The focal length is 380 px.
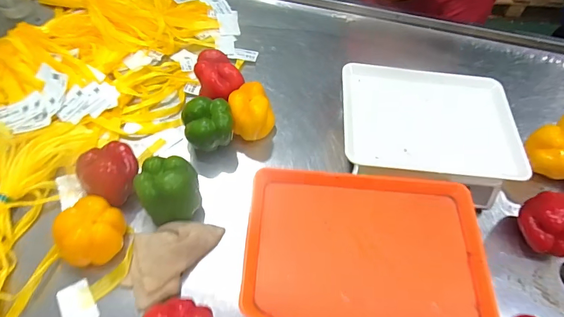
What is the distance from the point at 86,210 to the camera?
514 mm

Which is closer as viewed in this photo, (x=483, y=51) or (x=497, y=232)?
(x=497, y=232)

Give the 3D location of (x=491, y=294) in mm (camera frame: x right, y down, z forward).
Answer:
(238, 155, 430)

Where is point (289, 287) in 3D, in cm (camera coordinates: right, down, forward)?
(0.8, 15.0, 44.1)

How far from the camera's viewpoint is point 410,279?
0.45 metres

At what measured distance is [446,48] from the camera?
0.84 m

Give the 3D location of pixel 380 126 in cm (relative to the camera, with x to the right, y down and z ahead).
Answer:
(15.9, -5.1, 61.3)

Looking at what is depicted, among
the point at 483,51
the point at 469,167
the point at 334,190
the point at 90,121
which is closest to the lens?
the point at 334,190

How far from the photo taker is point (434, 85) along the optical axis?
662 mm

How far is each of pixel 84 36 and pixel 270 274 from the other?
24.75 inches

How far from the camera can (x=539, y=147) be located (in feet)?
2.11

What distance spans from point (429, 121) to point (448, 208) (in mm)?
178

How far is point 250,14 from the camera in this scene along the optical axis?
866 mm

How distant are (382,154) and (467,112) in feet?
0.59

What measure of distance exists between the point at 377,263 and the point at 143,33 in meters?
0.63

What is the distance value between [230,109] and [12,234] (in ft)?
1.22

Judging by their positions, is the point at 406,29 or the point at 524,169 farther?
the point at 406,29

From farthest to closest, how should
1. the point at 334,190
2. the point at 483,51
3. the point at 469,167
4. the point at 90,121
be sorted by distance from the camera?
1. the point at 483,51
2. the point at 90,121
3. the point at 469,167
4. the point at 334,190

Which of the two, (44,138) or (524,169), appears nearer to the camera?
(524,169)

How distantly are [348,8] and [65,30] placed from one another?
612 mm

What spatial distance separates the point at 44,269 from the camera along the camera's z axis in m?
0.54

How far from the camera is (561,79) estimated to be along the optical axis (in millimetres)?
801

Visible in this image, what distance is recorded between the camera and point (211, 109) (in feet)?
1.99
